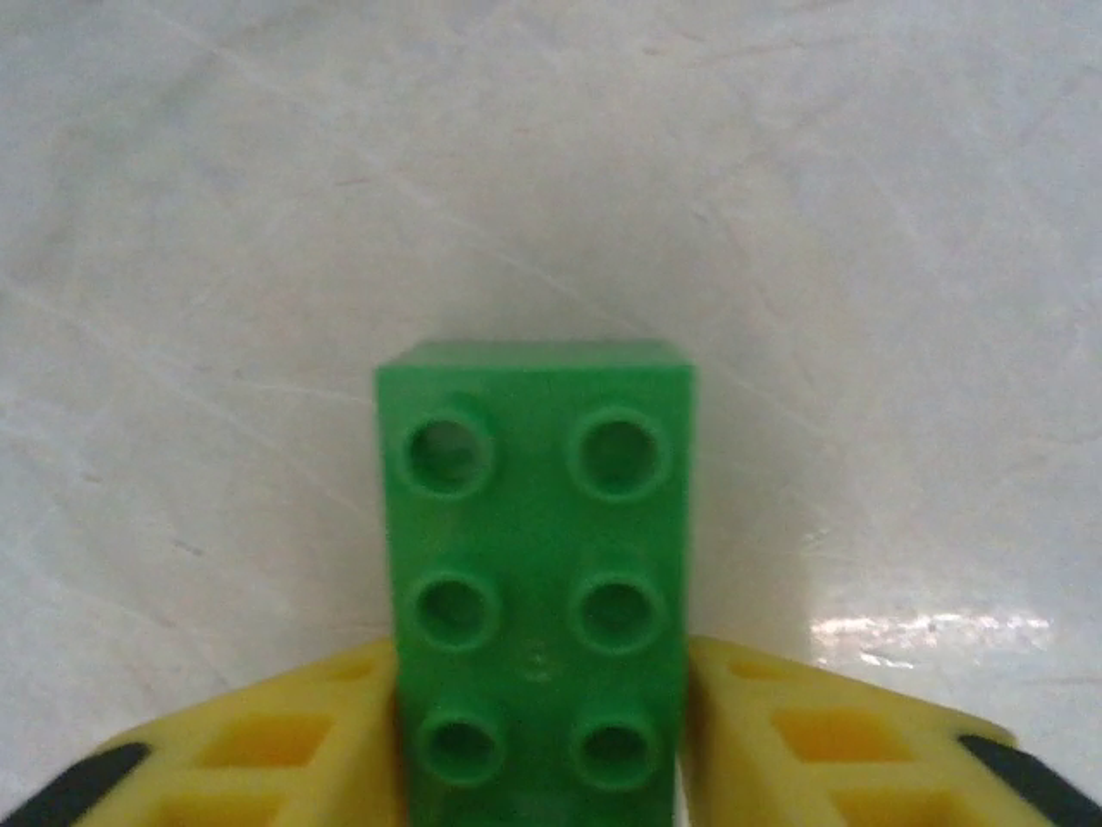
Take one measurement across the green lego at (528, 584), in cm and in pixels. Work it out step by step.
Physical span ≈ 3.0 cm
Edge pixels: (391, 584), (682, 584)
Apparent span = 682 − 391 = 291 px
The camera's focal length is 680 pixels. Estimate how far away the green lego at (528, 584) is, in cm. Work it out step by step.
Depth = focal length × physical span / apparent span = 680 × 3.0 / 291 = 7.0 cm
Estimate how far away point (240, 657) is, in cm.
9.5
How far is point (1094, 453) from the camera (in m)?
0.083
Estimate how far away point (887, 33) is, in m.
0.074
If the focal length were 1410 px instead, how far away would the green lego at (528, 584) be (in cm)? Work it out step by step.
Depth = focal length × physical span / apparent span = 1410 × 3.0 / 291 = 14.5 cm
